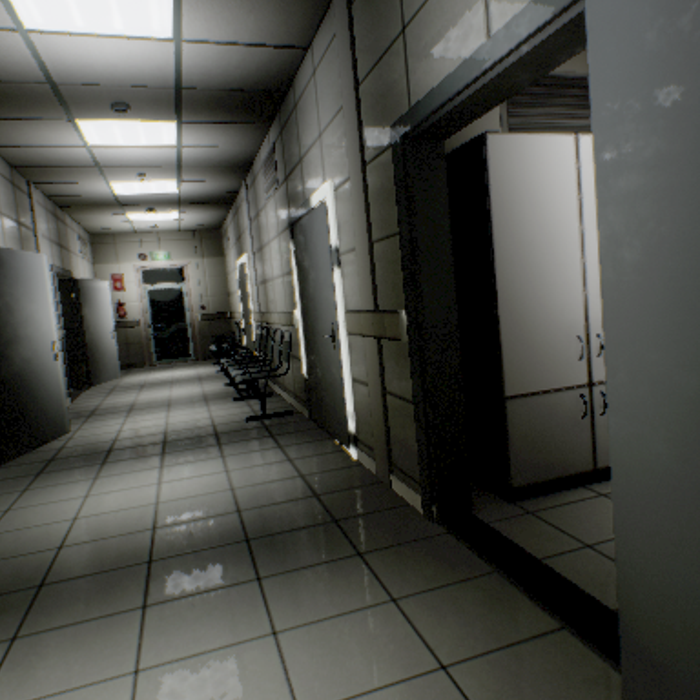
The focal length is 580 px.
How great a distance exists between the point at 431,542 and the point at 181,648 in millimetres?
1265

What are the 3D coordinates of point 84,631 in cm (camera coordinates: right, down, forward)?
(-109, 117, 254)

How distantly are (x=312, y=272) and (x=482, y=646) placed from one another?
3873 mm

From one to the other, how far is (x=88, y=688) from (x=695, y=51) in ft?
8.52

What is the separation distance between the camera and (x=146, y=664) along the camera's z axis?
7.37 feet

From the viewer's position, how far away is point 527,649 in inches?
79.4

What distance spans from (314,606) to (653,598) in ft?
4.89

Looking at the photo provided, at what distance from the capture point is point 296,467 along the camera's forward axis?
15.2ft

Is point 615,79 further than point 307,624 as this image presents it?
No

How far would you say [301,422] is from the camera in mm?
6355

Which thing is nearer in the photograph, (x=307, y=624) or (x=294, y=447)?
(x=307, y=624)

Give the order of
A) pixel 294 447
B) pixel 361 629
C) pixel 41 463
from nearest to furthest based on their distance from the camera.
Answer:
1. pixel 361 629
2. pixel 294 447
3. pixel 41 463

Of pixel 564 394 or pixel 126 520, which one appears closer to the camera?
pixel 564 394

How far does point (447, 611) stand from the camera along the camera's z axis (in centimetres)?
233

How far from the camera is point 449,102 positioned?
2.52 m

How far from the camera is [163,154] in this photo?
761 centimetres

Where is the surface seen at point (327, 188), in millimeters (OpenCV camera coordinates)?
(-158, -1258, 4566)

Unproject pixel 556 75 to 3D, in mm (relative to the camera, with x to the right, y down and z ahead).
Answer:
(1463, -1927, 3968)

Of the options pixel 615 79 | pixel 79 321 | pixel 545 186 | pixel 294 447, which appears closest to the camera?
pixel 615 79

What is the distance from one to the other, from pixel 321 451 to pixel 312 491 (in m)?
1.04

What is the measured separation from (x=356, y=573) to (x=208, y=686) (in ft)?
2.84

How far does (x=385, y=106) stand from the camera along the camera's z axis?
3266 mm

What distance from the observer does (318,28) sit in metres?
4.38
